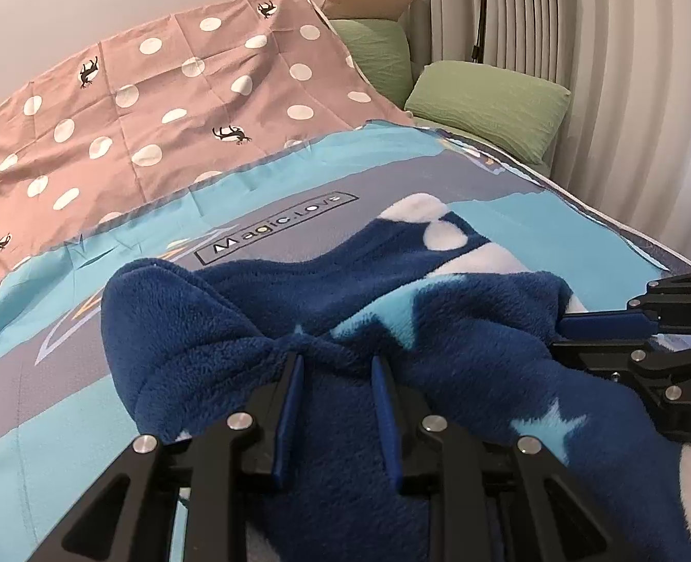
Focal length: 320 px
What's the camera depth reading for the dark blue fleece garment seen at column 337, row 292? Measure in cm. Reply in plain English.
About 15.3 centimetres from the camera.
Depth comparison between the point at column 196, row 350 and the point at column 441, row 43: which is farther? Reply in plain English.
The point at column 441, row 43 is further.
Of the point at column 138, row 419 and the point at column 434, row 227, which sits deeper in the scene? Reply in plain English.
The point at column 434, row 227 sits farther back.
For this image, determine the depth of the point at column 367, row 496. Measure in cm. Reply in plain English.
I'd say 7.0 centimetres.
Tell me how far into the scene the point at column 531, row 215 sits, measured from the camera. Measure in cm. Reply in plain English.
It's about 32.9 centimetres away.
